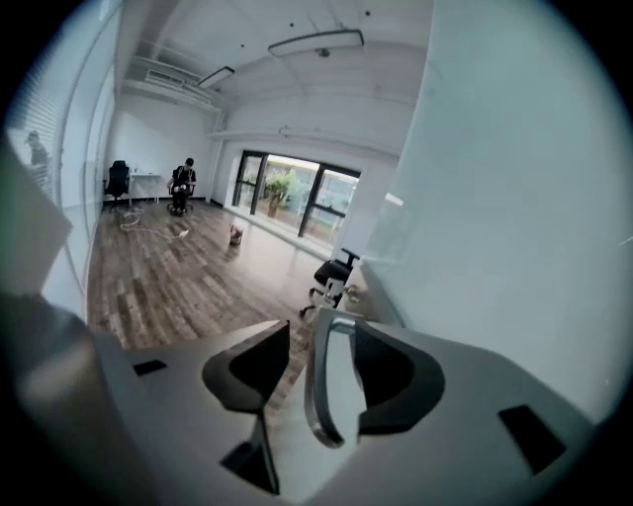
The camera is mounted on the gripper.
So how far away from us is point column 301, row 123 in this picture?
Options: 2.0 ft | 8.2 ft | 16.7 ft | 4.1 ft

8.2 ft

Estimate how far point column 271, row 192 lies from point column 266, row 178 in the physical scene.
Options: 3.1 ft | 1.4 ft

1.4 ft

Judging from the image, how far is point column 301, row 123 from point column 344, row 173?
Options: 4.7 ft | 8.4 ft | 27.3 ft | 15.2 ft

4.7 ft

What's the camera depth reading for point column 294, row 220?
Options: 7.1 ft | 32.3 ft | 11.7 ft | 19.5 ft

11.7 ft

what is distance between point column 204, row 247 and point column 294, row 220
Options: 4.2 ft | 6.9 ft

6.9 ft

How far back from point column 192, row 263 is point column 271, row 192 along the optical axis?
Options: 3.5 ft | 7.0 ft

7.0 ft

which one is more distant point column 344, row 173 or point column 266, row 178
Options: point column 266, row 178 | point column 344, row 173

point column 266, row 178

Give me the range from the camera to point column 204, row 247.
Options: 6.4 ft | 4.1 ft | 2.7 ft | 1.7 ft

6.4 ft

